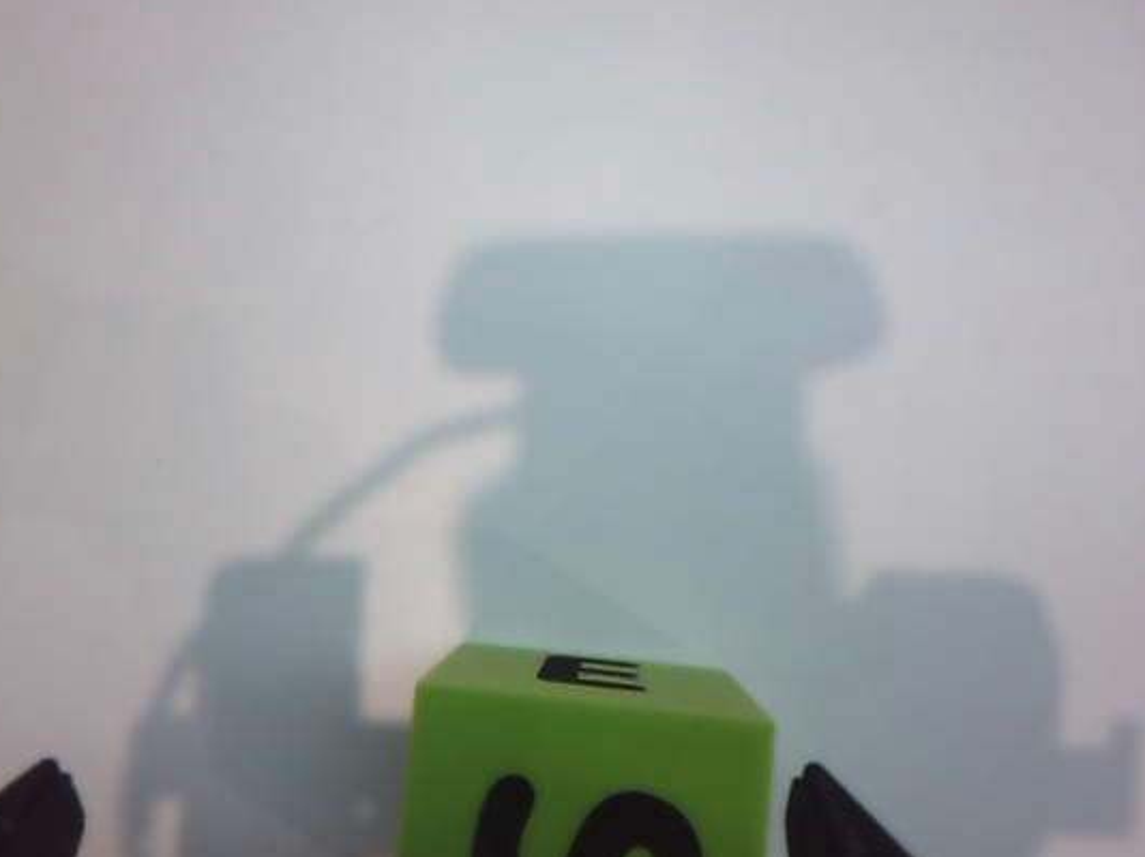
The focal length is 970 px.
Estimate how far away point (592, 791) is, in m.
0.138
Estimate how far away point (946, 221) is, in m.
0.194
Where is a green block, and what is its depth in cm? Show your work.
Location: (590, 793)
Edge pixels: (408, 789), (766, 814)
Span in the image = √((766 - 408)² + (814 - 789)²) = 359 px
True span ≈ 5.0 cm
Depth = focal length × true span / span in the image = 970 × 5.0 / 359 = 13.5 cm
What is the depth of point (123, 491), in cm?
20.1
